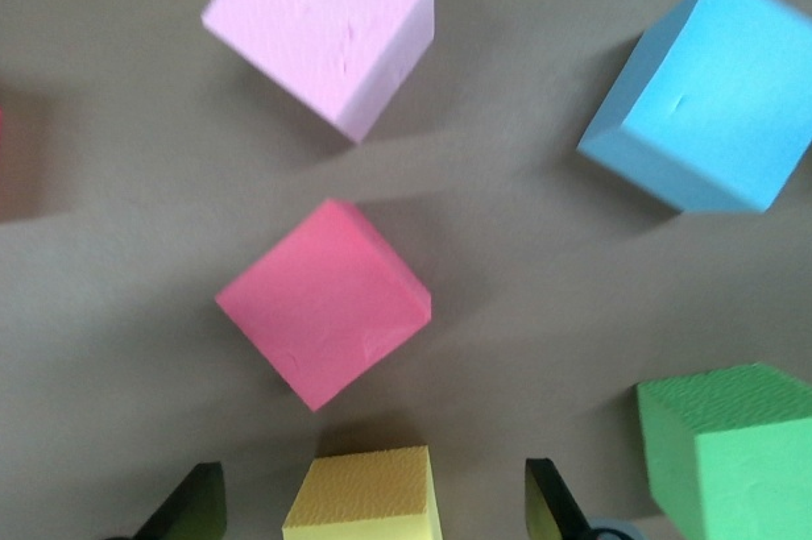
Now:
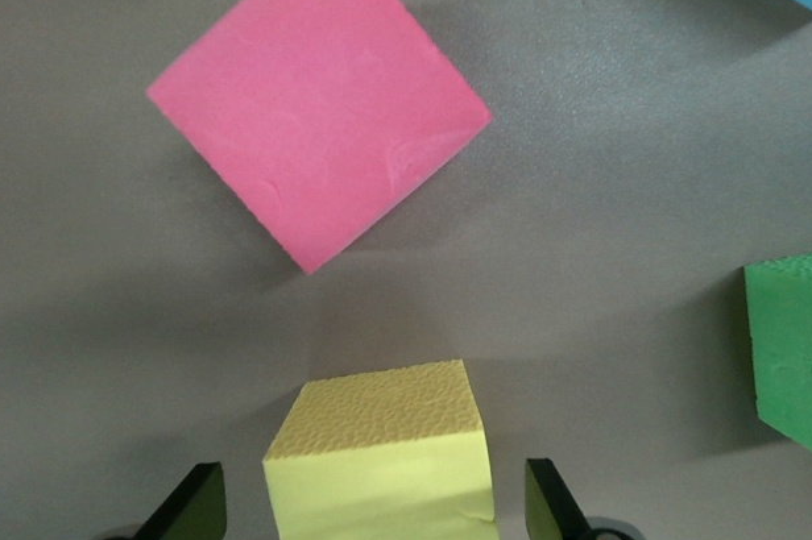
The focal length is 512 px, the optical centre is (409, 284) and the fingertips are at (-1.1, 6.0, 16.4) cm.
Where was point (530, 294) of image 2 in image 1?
[478, 400]
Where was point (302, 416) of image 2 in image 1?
[309, 492]
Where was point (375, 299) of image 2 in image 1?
[364, 401]
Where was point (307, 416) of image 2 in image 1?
[313, 492]
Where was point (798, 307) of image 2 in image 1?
[662, 424]
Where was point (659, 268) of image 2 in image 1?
[574, 383]
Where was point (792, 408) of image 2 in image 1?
[666, 494]
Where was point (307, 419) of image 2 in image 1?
[313, 494]
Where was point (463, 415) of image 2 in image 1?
[416, 500]
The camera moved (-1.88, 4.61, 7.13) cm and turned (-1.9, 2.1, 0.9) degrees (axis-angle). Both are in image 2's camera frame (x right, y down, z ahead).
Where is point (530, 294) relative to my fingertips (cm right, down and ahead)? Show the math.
Match in image 1: (478, 400)
Lens distortion: small
Without the rotation = (478, 400) rotated by (1.9, -2.1, -0.9) degrees = (460, 381)
Disparity in y = 381 - 294 = 87 px
Pixels from centre = 381 - 284 = 97 px
Depth = (focal length * move down - pixels from centre * move ahead) / disparity = (512 * 4.61 - 97 * 7.13) / 87 = (2360.32 - 691.61) / 87 = 1668.71 / 87 = 19.2 cm
Right of the camera = (x - centre x) * depth / focal length = (530 - 409) * 19.2 / 512 = 4.5 cm
Down from the camera = (y - centre y) * depth / focal length = (294 - 284) * 19.2 / 512 = 0.4 cm
From the fingertips = (right, down, depth) - fingertips = (4.5, 0.4, 19.2) - (-1.1, 6.0, 16.4) = (5.6, -5.6, 2.8) cm
Is that point where the fingertips would close? no
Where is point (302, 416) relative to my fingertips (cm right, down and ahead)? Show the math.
Match in image 1: (309, 492)
Lens distortion: small
Without the rotation = (309, 492) rotated by (1.9, -2.1, -0.9) degrees = (294, 476)
Disparity in y = 476 - 416 = 60 px
Pixels from centre = 476 - 284 = 192 px
Depth = (focal length * move down - pixels from centre * move ahead) / disparity = (512 * 4.61 - 192 * 7.13) / 60 = (2360.32 - 1368.96) / 60 = 991.36 / 60 = 16.5 cm
Right of the camera = (x - centre x) * depth / focal length = (302 - 409) * 16.5 / 512 = -3.4 cm
Down from the camera = (y - centre y) * depth / focal length = (416 - 284) * 16.5 / 512 = 4.3 cm
From the fingertips = (right, down, depth) - fingertips = (-3.4, 4.3, 16.5) - (-1.1, 6.0, 16.4) = (-2.3, -1.7, 0.1) cm
Is that point where the fingertips would close? maybe
